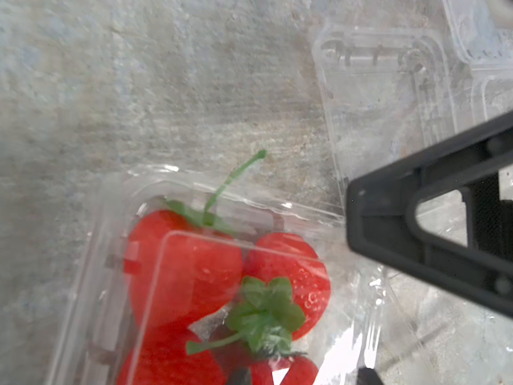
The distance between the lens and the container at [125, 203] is 126 millimetres.
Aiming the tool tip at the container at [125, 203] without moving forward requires 68 millimetres to the left and 27 millimetres up.
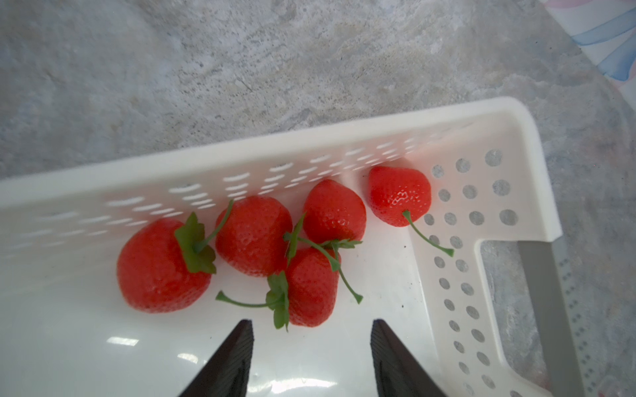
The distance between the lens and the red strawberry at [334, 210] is 121 millimetres.
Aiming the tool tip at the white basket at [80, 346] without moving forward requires 115 millimetres to the left and 21 millimetres down.
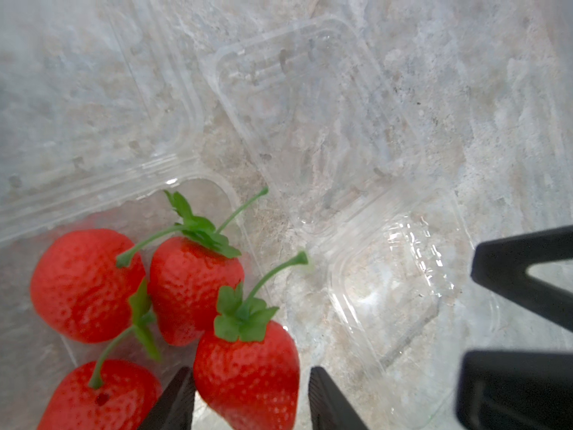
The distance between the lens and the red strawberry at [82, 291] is 83 millimetres.
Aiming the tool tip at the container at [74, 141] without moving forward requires 79 millimetres to the left and 71 millimetres up.
